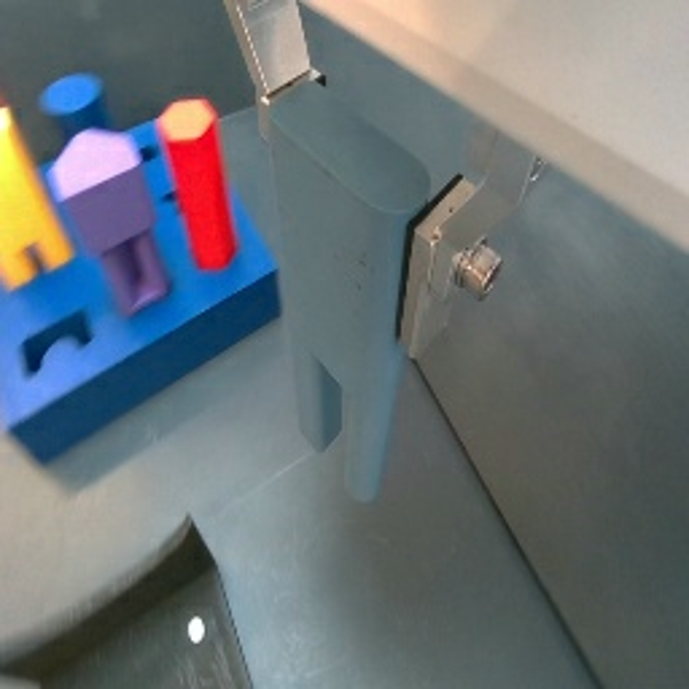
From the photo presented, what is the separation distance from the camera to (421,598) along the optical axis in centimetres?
30.6

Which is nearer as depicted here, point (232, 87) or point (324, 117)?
point (324, 117)

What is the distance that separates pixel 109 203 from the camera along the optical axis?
11.13 inches

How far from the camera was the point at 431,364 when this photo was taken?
37.7cm

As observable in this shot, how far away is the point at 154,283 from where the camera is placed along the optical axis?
35.0 cm

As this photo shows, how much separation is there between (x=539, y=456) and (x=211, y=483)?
0.256 metres

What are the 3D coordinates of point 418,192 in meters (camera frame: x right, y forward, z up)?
(0.021, 0.110, 0.030)

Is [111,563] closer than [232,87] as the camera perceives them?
Yes

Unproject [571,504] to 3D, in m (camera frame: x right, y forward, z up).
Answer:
(0.167, 0.296, -0.085)

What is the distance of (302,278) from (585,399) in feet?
0.789

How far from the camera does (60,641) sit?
246mm

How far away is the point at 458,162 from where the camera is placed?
0.374 meters

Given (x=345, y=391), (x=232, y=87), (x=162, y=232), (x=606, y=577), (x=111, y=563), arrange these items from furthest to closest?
(x=232, y=87), (x=162, y=232), (x=111, y=563), (x=606, y=577), (x=345, y=391)

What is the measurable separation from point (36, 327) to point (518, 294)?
1.287 feet

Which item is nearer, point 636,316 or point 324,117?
point 324,117

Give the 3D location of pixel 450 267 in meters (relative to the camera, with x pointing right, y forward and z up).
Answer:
(0.030, 0.111, 0.015)

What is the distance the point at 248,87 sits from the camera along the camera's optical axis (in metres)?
0.565

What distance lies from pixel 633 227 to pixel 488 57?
0.279m

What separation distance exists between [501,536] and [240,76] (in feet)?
1.681

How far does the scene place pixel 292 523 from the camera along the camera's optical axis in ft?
1.075

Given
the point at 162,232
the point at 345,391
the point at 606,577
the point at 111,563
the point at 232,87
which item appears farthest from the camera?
the point at 232,87

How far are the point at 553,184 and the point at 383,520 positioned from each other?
23.6 cm

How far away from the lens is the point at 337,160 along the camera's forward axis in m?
0.116
